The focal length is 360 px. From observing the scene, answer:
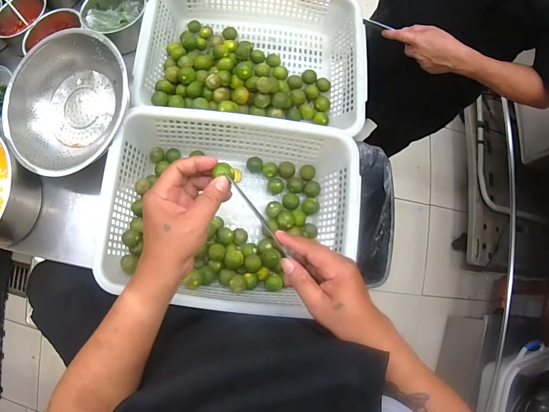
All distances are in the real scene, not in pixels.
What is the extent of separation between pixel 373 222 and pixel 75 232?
2.599ft

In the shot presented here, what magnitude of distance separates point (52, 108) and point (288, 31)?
1.479ft

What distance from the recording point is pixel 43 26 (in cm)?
49.0

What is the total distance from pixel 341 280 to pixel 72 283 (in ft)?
1.320

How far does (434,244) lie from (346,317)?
1.333m

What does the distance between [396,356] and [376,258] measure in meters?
0.669

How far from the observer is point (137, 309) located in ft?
1.073

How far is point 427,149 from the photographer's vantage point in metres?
1.596

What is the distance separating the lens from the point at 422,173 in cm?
157.3

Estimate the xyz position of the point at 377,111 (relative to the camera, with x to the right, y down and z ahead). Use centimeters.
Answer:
(35.4, -31.3, 113.4)

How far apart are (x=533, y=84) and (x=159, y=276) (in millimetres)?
703

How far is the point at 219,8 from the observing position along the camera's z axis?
595 millimetres

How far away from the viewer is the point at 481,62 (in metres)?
0.516

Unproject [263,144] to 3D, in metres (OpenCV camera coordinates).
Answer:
(-0.016, -0.095, 0.550)

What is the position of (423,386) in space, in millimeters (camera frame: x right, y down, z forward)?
(179, 199, 345)

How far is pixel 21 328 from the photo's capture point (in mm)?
1181

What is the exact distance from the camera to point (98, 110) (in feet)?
1.710

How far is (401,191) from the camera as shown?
158.5cm
